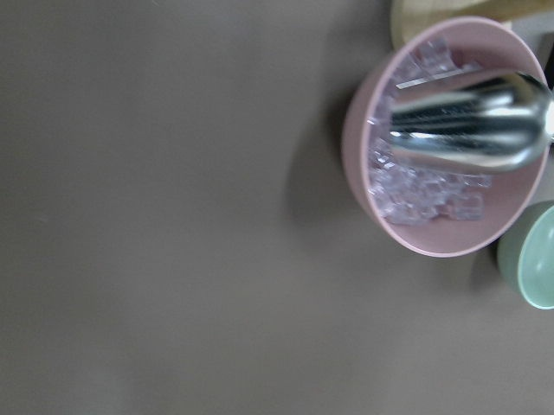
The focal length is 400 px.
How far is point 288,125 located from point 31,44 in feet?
0.682

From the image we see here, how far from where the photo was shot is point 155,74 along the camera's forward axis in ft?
1.053

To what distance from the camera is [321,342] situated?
16.84 inches

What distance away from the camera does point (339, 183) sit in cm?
39.5

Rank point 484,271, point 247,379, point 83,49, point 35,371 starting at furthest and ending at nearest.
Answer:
point 484,271, point 247,379, point 35,371, point 83,49

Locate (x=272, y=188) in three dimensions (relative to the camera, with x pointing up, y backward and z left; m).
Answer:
(0.017, -0.373, 0.005)

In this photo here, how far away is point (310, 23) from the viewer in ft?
1.157

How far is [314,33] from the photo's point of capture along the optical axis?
0.355 m

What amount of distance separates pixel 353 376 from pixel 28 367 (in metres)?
0.321

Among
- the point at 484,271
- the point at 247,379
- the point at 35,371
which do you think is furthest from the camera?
the point at 484,271

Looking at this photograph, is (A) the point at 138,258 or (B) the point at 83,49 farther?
(A) the point at 138,258

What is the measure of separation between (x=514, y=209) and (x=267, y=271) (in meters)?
0.231

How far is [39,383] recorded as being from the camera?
336 millimetres

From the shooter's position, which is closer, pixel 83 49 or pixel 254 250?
pixel 83 49

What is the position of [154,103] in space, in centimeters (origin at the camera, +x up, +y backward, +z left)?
(8.4, -32.5, 10.0)

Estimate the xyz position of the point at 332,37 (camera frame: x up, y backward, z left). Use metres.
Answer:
(0.153, -0.362, -0.049)

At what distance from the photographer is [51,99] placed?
300mm

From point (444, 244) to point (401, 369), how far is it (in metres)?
0.205

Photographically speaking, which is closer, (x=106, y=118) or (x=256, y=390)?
(x=106, y=118)

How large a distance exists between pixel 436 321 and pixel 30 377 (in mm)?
423

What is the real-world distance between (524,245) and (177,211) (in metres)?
0.358

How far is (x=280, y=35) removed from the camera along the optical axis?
347 mm

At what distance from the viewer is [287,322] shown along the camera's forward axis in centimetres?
40.8
